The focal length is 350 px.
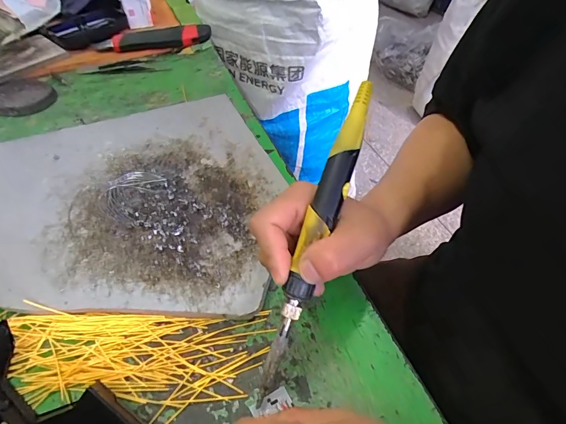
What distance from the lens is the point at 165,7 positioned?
26.19 inches

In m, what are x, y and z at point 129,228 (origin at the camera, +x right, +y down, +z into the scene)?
(-0.128, 0.014, 0.295)

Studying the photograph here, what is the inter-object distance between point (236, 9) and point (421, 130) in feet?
1.20

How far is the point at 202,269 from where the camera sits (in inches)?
10.66

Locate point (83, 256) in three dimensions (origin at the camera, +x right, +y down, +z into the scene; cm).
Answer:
(-15.7, 3.5, 27.8)

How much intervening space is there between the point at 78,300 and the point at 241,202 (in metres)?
0.14

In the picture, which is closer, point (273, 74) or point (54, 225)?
point (54, 225)

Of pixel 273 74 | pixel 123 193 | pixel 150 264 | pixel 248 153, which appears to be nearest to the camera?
pixel 150 264

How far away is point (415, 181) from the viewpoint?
300 millimetres

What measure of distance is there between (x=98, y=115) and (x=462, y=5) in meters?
1.40

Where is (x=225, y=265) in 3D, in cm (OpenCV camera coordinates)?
(-4.5, 4.1, 27.4)

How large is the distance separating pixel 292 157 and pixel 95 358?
0.57 meters

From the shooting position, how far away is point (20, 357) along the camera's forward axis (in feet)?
0.77

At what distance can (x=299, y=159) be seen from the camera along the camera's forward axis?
757mm

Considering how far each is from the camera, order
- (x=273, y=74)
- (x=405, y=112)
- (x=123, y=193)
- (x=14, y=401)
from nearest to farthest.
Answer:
(x=14, y=401) → (x=123, y=193) → (x=273, y=74) → (x=405, y=112)

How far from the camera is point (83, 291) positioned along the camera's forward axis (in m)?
0.26

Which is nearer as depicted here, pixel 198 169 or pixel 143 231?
pixel 143 231

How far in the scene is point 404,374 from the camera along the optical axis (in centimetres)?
23.3

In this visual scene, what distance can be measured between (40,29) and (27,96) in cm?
15.9

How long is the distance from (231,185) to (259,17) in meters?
0.34

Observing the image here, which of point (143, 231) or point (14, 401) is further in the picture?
point (143, 231)

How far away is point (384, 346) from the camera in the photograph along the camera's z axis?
9.63 inches

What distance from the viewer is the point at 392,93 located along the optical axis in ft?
5.86
